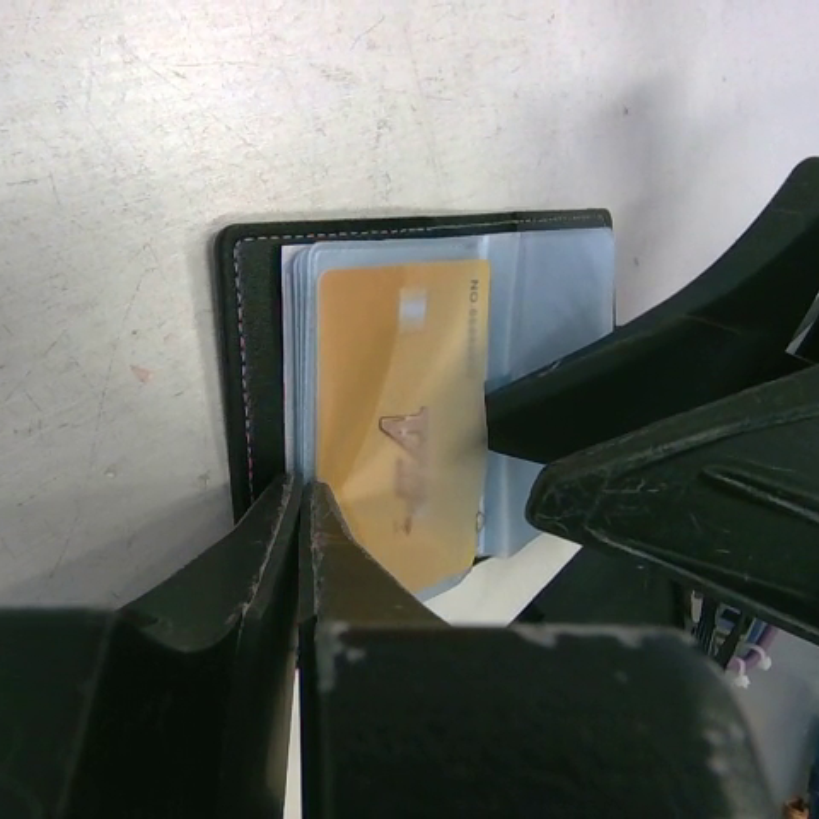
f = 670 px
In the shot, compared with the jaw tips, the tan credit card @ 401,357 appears higher.
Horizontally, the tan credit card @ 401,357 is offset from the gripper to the right.
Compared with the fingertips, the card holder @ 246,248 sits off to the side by 1 cm left.
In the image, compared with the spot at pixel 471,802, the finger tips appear higher.
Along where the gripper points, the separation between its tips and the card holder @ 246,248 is 3 cm.
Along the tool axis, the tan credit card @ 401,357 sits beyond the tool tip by 3 cm.
